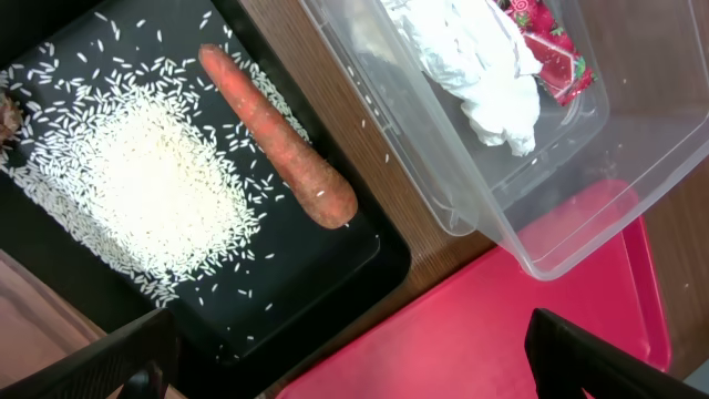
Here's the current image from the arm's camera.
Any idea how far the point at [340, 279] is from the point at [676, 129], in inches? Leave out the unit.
10.5
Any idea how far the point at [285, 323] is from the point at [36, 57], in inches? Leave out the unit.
9.5
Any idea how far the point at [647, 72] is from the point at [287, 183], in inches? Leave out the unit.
10.8
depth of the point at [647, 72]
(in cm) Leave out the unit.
26.2
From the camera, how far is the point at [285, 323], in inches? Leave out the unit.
11.5
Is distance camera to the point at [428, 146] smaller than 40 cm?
Yes.
